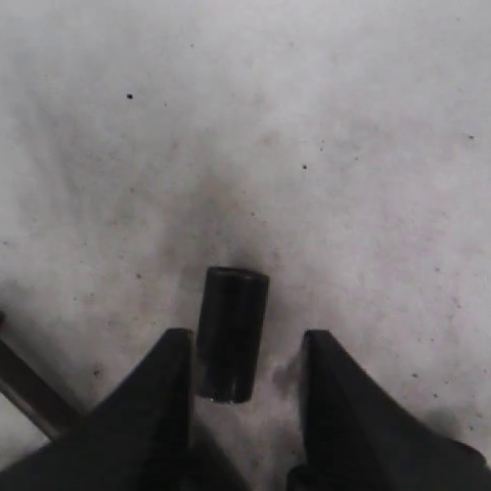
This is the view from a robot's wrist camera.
At full length, the short black sleeve at [231, 332] measures close to 3.5 cm.
The physical width of the short black sleeve at [231, 332] comes out to 1.7 cm.
